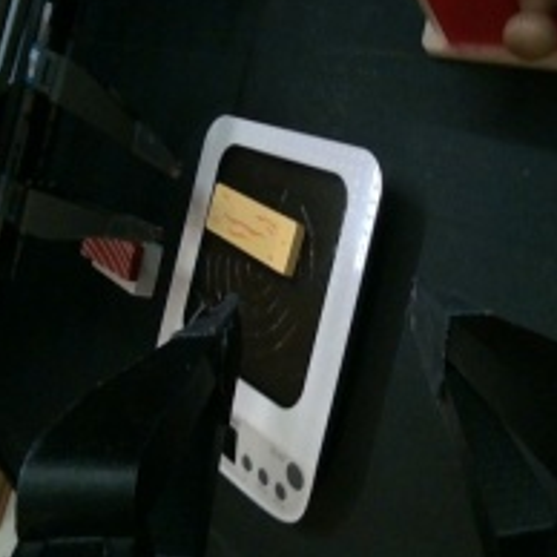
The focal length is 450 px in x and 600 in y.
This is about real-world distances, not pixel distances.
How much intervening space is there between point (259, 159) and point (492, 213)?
14.9 cm

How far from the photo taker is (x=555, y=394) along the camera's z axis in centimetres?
7.7

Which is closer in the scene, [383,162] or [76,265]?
[383,162]

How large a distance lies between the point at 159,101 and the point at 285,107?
0.166m

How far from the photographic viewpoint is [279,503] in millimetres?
275

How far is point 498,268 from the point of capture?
23.2cm

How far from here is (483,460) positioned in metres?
0.108

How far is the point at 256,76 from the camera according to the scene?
360 mm

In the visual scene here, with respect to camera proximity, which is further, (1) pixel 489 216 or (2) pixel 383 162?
(2) pixel 383 162

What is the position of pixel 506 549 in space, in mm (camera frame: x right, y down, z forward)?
(50, 45, 97)

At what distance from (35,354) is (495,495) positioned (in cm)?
56.5

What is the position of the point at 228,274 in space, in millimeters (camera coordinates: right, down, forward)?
(-34, -2, 310)

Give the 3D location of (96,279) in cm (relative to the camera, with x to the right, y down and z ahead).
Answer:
(-19.1, 0.1, 48.3)

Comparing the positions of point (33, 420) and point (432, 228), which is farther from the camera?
point (33, 420)

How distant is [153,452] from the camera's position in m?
0.078

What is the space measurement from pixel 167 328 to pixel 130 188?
16.3cm

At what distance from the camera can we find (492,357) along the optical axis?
9.3 centimetres

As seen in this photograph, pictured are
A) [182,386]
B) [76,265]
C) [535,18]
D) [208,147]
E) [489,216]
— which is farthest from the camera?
[76,265]

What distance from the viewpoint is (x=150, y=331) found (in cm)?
40.9

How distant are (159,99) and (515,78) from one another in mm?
326

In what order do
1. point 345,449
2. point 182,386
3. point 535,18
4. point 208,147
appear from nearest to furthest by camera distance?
point 182,386 → point 535,18 → point 345,449 → point 208,147

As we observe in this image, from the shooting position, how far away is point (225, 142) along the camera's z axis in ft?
1.067

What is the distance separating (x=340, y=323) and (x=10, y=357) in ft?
1.710
